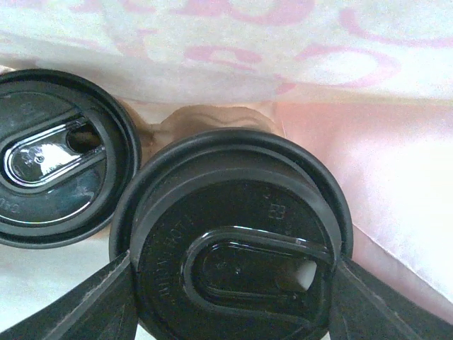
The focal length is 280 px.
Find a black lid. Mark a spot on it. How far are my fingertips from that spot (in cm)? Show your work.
Where the fingertips would meet: pixel (231, 267), depth ≈ 9.6 cm
Black lid: pixel (233, 210), depth ≈ 8.5 cm
Ahead = object depth − fingertip depth = 8.5 − 9.6 = -1.1 cm
Right of the fingertips ≈ 0.0 cm
Down from the fingertips ≈ -2.1 cm
Total distance = √(ahead² + right² + down²) = √((-1.1)² + 0.0² + (-2.1)²) = 2.4 cm
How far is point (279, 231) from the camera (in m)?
0.088
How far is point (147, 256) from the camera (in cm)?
8.4
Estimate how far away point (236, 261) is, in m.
0.089
